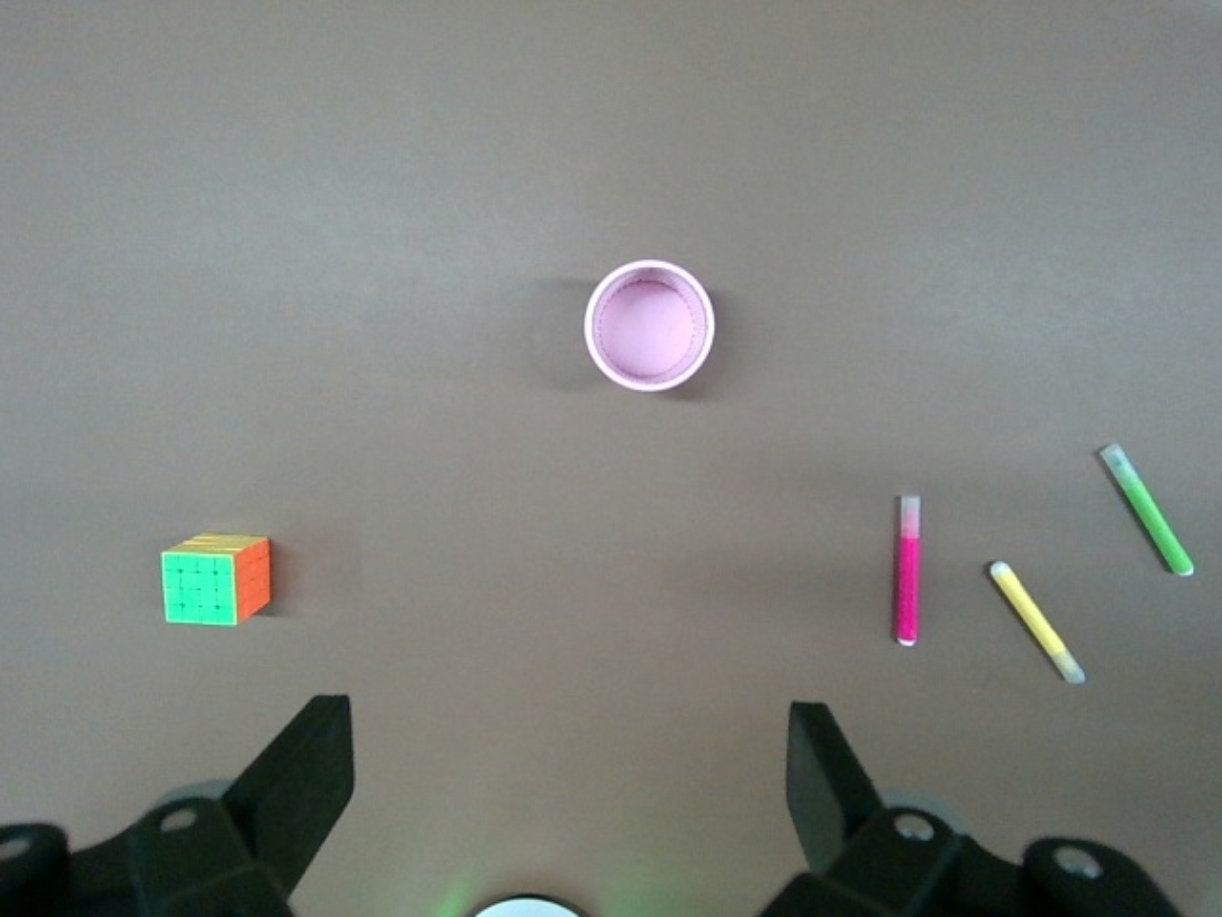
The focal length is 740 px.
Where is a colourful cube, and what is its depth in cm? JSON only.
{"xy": [214, 574], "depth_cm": 59.3}
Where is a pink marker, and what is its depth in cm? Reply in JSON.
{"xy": [909, 505], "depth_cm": 62.7}
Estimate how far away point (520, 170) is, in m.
0.592
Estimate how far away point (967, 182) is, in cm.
58.6
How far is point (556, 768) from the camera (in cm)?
67.7
